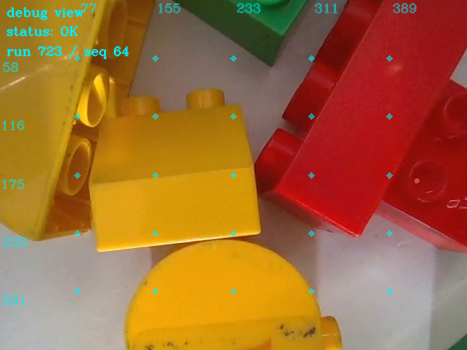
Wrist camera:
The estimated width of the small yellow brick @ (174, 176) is 31 mm.
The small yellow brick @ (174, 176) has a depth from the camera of 76 mm.
